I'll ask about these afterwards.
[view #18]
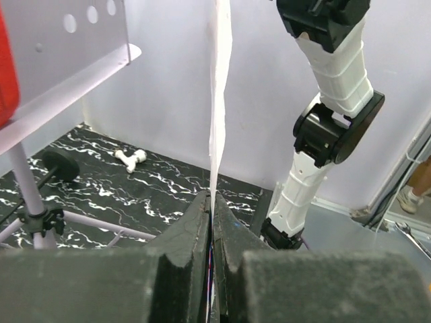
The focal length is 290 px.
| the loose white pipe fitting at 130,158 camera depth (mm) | 921 |
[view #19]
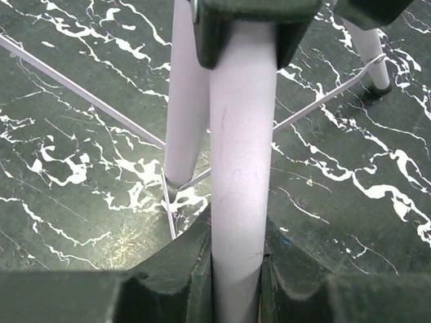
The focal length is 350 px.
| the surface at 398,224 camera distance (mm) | 305 |
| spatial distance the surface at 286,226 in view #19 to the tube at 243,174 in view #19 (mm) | 228 |
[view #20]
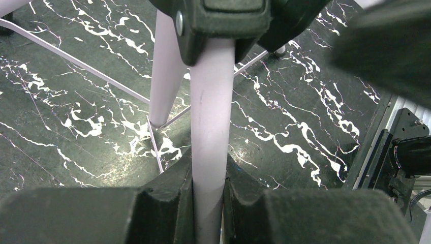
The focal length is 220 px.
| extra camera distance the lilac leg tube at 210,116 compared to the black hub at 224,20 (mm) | 22 |
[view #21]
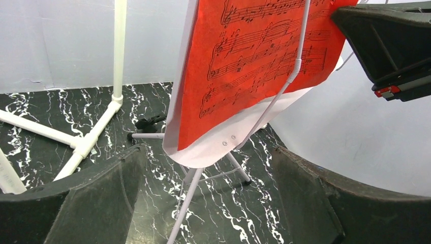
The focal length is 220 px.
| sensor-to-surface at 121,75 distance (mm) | 636 |
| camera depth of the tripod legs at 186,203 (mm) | 446 |
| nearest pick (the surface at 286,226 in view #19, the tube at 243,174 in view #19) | tube at 243,174 in view #19 |
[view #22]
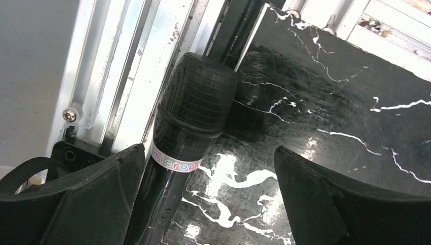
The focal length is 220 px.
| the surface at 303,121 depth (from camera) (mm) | 160 |
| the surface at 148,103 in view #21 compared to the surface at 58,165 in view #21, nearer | surface at 58,165 in view #21 |
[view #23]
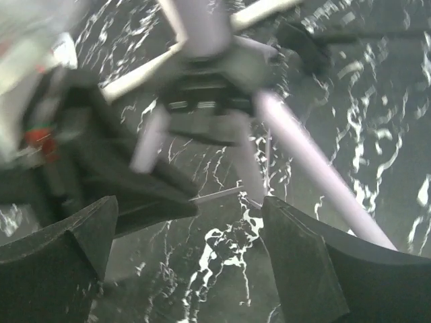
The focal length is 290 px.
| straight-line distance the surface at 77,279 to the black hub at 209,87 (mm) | 92 |
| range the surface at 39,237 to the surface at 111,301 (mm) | 299 |
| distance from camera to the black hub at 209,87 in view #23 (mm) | 130 |
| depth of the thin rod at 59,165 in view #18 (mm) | 796 |
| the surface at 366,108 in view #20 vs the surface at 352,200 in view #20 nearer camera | surface at 352,200 in view #20 |
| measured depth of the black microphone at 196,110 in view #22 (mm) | 127 |
